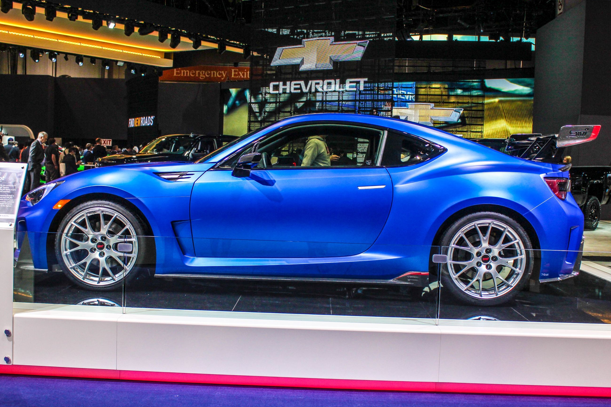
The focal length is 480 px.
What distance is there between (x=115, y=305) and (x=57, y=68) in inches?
1124

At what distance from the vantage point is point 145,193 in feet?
10.4

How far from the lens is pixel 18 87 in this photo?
21.1 meters

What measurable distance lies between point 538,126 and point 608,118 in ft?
6.55

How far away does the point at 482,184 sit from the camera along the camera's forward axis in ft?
10.3

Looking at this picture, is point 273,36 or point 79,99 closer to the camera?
point 273,36

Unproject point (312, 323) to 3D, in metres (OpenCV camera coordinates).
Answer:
(0.03, 0.59, 2.38)

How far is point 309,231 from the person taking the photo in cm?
313

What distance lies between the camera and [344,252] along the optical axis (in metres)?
2.98

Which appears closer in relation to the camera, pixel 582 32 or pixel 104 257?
pixel 104 257

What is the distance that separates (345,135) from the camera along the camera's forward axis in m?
3.40

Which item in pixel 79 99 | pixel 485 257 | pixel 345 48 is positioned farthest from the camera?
pixel 79 99

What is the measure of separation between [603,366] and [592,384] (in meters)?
0.10

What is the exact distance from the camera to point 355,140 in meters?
3.59

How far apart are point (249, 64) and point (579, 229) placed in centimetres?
2361

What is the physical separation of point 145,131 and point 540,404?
694 inches

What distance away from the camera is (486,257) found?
3051 mm

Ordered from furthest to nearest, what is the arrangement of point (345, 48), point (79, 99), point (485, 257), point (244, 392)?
point (79, 99) → point (345, 48) → point (485, 257) → point (244, 392)

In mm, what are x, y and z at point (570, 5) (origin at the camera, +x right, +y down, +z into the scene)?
(6403, -4792, 11621)

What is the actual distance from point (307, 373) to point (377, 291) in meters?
0.64

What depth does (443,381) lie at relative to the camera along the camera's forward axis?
235 cm

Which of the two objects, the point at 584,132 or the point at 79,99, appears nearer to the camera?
the point at 584,132

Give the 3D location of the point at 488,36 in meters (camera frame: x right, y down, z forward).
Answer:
(8.00, -7.33, 21.08)
